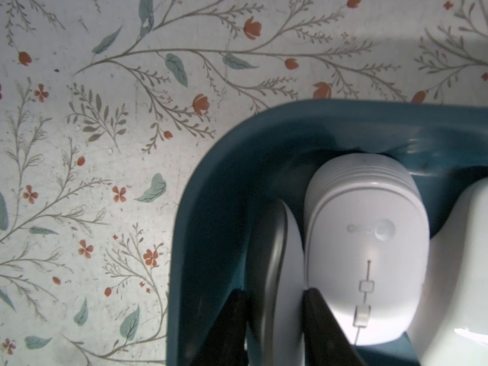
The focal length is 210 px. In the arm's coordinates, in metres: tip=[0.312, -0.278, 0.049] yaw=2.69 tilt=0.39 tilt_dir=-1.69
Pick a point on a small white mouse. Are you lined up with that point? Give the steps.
Small white mouse: pixel (365, 247)
Where the gripper would land: (272, 298)
Gap right in the image ≈ 0.042 m
Gap up in the image ≈ 0.023 m
Image right, in the arm's axes = (cos(yaw), sin(yaw)) = (cos(2.69), sin(2.69)) = (-0.900, 0.436)
Image up, in the arm's axes = (-sin(yaw), cos(yaw)) = (-0.436, -0.900)
Move = gap right × image right + gap up × image up = 0.042 × (-0.900, 0.436) + 0.023 × (-0.436, -0.900) = (-0.048, -0.002) m
New position = tip + move = (0.312, -0.278) + (-0.048, -0.002) = (0.264, -0.280) m
Length of the move = √((-0.048)² + (-0.002)²) = 0.048 m
Lined up (within 0.02 m)? 0.048 ≥ 0.02, so no
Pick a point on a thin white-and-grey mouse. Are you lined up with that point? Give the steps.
Thin white-and-grey mouse: pixel (277, 253)
Where the gripper would land: (272, 298)
Gap right in the image ≈ 0.004 m
Gap up in the image ≈ 0.026 m
Image right, in the arm's axes = (cos(yaw), sin(yaw)) = (cos(2.69), sin(2.69)) = (-0.900, 0.436)
Image up, in the arm's axes = (-sin(yaw), cos(yaw)) = (-0.436, -0.900)
Move = gap right × image right + gap up × image up = 0.004 × (-0.900, 0.436) + 0.026 × (-0.436, -0.900) = (-0.015, -0.022) m
New position = tip + move = (0.312, -0.278) + (-0.015, -0.022) = (0.297, -0.300) m
Length of the move = √((-0.015)² + (-0.022)²) = 0.027 m
Lined up (within 0.02 m)? 0.027 ≥ 0.02, so no
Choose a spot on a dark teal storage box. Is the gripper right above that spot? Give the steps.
Dark teal storage box: pixel (200, 196)
Where the gripper would land: (272, 298)
Gap right in the image ≈ -0.021 m
Gap up in the image ≈ 0.049 m
Image right, in the arm's axes = (cos(yaw), sin(yaw)) = (cos(2.69), sin(2.69)) = (-0.900, 0.436)
Image up, in the arm's axes = (-sin(yaw), cos(yaw)) = (-0.436, -0.900)
Move = gap right × image right + gap up × image up = -0.021 × (-0.900, 0.436) + 0.049 × (-0.436, -0.900) = (-0.002, -0.053) m
New position = tip + move = (0.312, -0.278) + (-0.002, -0.053) = (0.310, -0.331) m
Length of the move = √((-0.002)² + (-0.053)²) = 0.053 m
Lined up (within 0.02 m)? 0.053 ≥ 0.02, so no
